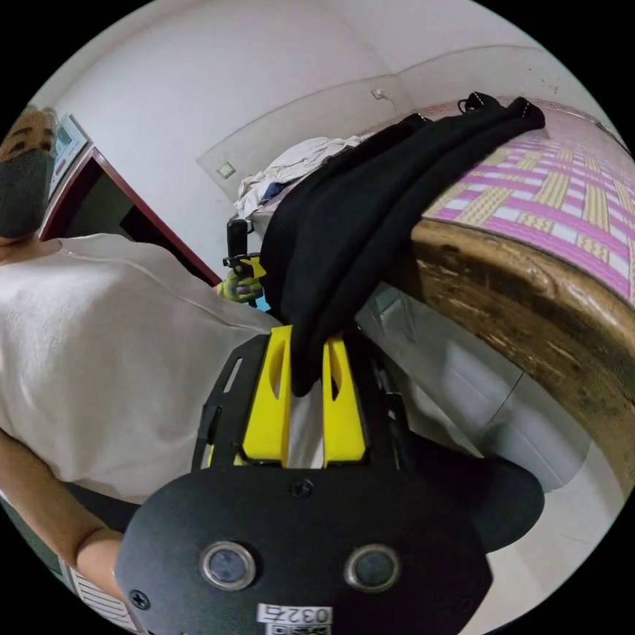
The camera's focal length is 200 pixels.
> How far away from the viewer does the point at (201,229) sit in cm? Reply in plain English.
As far as I can tell, the point at (201,229) is 120.9 centimetres from the camera.
> how far apart the point at (227,191) and the point at (470,193)
(Unit: cm) Reply in plain English.
Measured point to point, the point at (227,191) and the point at (470,193) are 148.5 centimetres apart.
> Could you estimate how far the point at (156,222) is from the camera in cm? Reply in plain English.
The point at (156,222) is at a depth of 103.7 centimetres.
> How far apart, point to point, are the point at (233,166) and the point at (281,160) in cm? Reply in plain English.
A string stretched from the point at (233,166) to the point at (281,160) would measure 45.8 centimetres.
